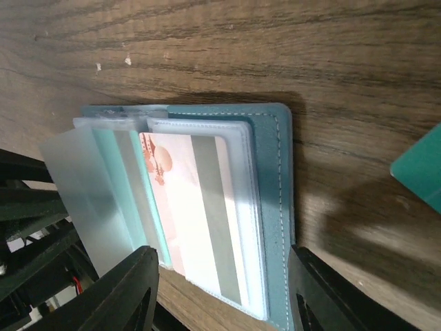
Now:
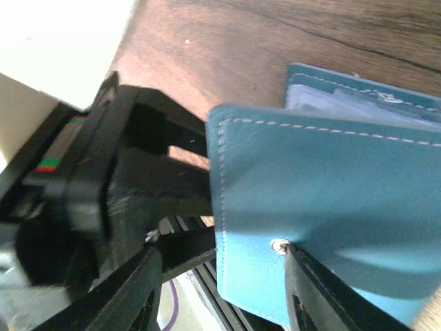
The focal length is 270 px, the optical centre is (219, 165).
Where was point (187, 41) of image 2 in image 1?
[52, 113]
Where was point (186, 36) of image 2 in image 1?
[51, 110]
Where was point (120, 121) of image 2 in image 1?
out of view
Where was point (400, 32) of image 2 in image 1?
[143, 92]
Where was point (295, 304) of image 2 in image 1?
on the gripper
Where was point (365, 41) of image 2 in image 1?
[133, 98]
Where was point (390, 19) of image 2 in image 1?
[137, 85]
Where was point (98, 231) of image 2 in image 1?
out of view
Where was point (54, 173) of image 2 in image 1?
out of view
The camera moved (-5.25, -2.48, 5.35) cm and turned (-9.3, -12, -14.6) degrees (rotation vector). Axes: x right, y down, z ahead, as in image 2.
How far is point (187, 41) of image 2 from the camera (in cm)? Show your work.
Match in image 1: (52, 113)
Lens distortion: small
With the camera's turn undone = (52, 113) rotated by (9.3, 12, 14.6) degrees = (137, 41)
Parallax in x = 137 - 187 = -50 px
Pixels from centre = 137 - 219 = -82 px
Depth = (focal length * move right - pixels from centre * move ahead) / parallax = (270 * (-5.25) - (-82) * 5.35) / (-50) = (-1417.5 - (-438.7)) / (-50) = -978.8 / (-50) = 19.6 cm
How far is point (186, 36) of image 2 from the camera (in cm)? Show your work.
Match in image 1: (51, 110)
Lens distortion: small
With the camera's turn undone = (51, 110) rotated by (9.3, 12, 14.6) degrees = (137, 37)
Parallax in x = 137 - 186 = -49 px
Pixels from centre = 137 - 219 = -82 px
Depth = (focal length * move right - pixels from centre * move ahead) / parallax = (270 * (-5.25) - (-82) * 5.35) / (-49) = (-1417.5 - (-438.7)) / (-49) = -978.8 / (-49) = 20.0 cm
